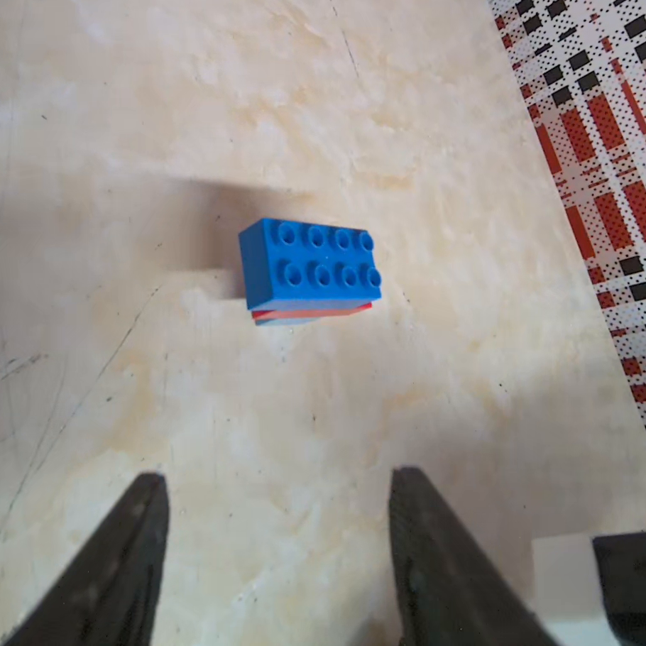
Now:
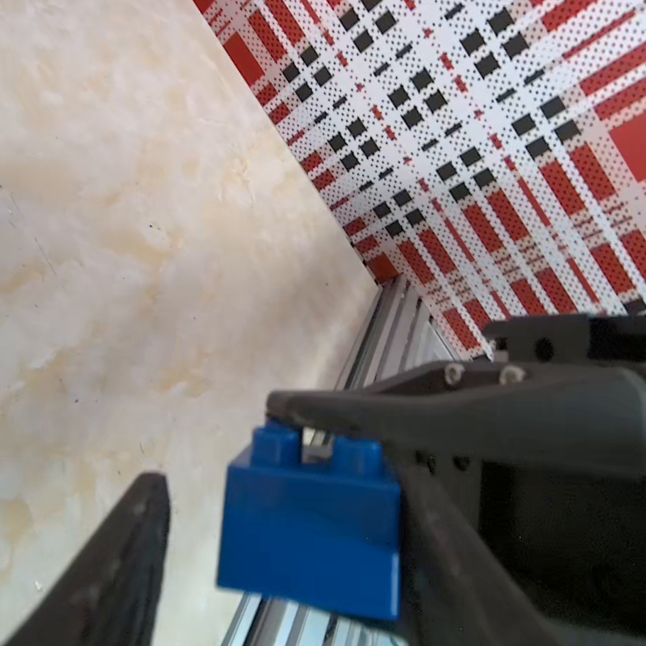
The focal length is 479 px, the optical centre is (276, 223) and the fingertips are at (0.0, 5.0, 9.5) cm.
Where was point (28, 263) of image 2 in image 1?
[417, 383]
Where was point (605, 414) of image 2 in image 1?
out of view
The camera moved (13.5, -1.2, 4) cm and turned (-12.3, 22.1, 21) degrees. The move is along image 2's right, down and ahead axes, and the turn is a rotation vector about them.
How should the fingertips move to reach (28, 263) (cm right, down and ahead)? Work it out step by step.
Same point in image 1: (417, 383)
Lens distortion: small
Without the rotation = (417, 383) rotated by (12.3, -22.1, -21) degrees = (255, 248)
Shift in x = 255 - 28 = 227 px
Pixels from centre = 255 - 276 = -21 px
Depth = (focal length * move right - pixels from centre * move ahead) / shift = (479 * 13.5 - (-21) * 4) / 227 = (6466.5 - (-84)) / 227 = 6550.5 / 227 = 28.9 cm
Right of the camera = (x - centre x) * depth / focal length = (28 - 276) * 28.9 / 479 = -15.0 cm
Down from the camera = (y - centre y) * depth / focal length = (263 - 223) * 28.9 / 479 = 2.4 cm
From the fingertips = (right, down, depth) - fingertips = (-15.0, 2.4, 28.9) - (0.0, 5.0, 9.5) = (-15.0, -2.6, 19.4) cm
If I closed now, would that point be between the fingertips? no
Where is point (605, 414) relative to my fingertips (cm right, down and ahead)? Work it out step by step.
Same point in image 1: out of view, so can't triangulate
Depth by eye ~ 10.0 cm
Right of the camera ~ 6.9 cm
Down from the camera ~ 3.7 cm
From the fingertips = (right, down, depth) - fingertips = (6.9, 3.7, 10.0) - (0.0, 5.0, 9.5) = (6.9, -1.3, 0.5) cm
If I closed now, would that point be between the fingertips? no
